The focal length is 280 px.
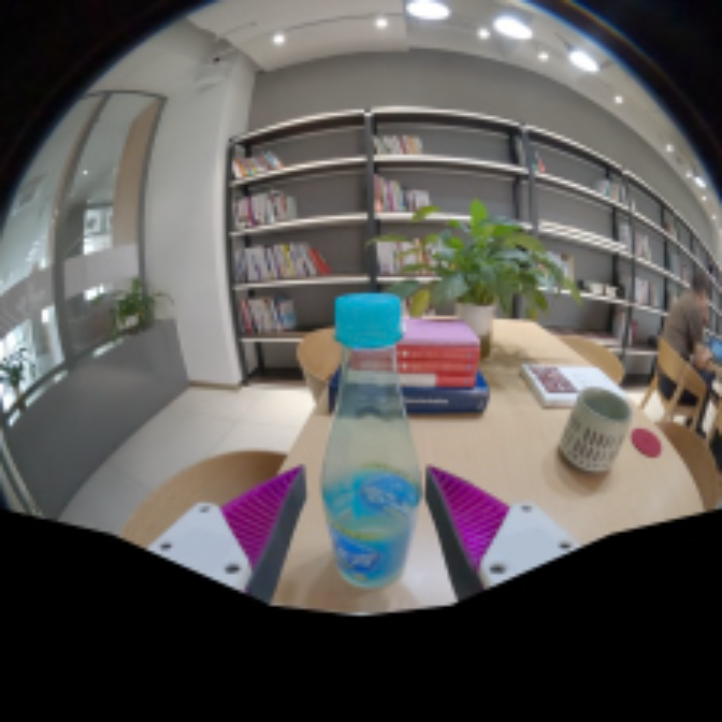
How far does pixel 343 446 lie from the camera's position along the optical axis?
13.9 centimetres

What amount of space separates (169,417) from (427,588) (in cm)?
219.2

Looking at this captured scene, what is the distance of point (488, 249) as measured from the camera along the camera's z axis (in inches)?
21.57

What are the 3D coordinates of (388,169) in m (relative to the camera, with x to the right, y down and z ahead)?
(0.188, -1.378, 1.689)

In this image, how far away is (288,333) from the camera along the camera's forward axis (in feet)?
6.656

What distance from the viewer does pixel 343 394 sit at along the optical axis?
13.8cm

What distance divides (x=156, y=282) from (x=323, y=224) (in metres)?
1.546

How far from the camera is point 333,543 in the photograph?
16.7 cm

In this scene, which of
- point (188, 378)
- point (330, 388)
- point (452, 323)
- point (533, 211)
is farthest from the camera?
point (188, 378)

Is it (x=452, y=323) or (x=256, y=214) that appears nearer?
(x=452, y=323)

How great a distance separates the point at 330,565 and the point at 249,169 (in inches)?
91.70

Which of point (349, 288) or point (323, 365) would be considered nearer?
point (323, 365)

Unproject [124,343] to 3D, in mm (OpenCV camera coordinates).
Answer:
(-1657, -117, 1414)

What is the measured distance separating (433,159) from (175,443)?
95.42 inches

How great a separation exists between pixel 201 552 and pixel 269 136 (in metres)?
2.428

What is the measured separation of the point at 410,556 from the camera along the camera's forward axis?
0.212 m

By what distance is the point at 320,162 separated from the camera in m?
1.495

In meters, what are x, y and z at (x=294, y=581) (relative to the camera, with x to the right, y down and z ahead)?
(-0.059, 0.195, 0.183)

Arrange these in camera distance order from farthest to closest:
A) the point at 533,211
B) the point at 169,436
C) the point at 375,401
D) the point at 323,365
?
1. the point at 169,436
2. the point at 533,211
3. the point at 323,365
4. the point at 375,401

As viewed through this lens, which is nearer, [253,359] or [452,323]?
[452,323]

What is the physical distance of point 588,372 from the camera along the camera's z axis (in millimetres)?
497

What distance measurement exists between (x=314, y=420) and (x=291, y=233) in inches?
76.04

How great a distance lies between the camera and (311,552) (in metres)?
0.216
